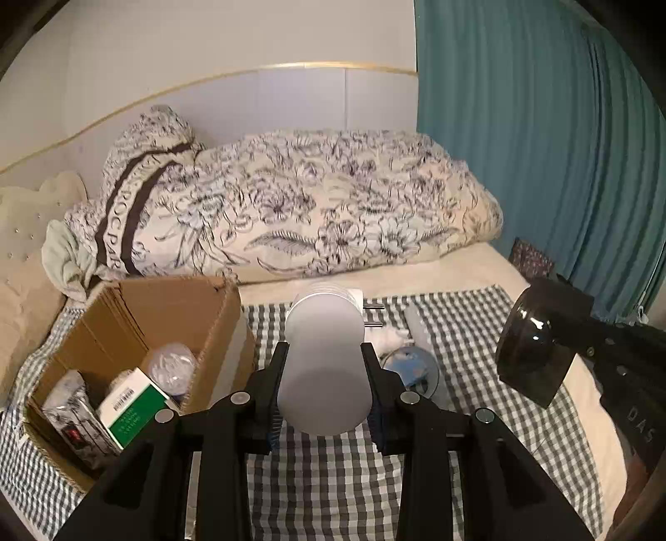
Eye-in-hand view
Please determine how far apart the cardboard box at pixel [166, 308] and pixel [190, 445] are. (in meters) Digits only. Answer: 0.313
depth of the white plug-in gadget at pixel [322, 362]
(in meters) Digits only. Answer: 0.088
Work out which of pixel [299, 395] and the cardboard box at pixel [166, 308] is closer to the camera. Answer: pixel [299, 395]
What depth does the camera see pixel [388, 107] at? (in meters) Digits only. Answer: 0.936
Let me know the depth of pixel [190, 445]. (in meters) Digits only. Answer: 0.063
